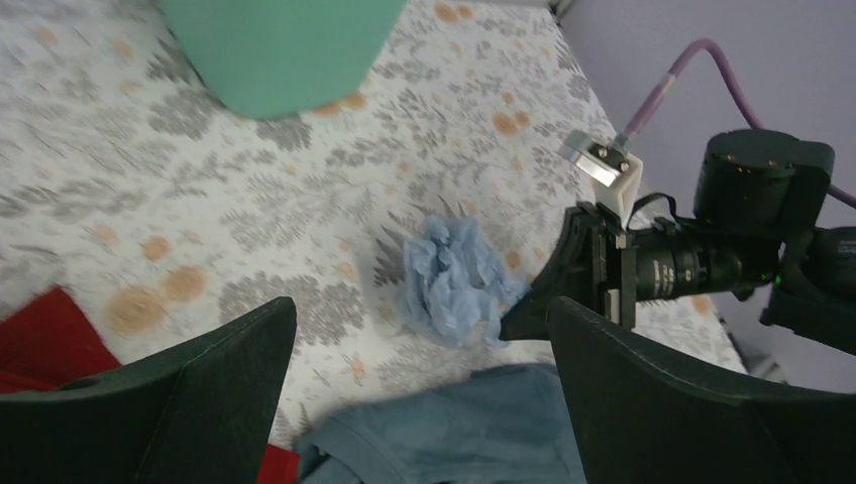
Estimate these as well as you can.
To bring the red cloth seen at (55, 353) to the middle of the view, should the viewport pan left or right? Left.
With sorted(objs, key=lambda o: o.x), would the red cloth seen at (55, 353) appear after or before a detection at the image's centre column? Before.
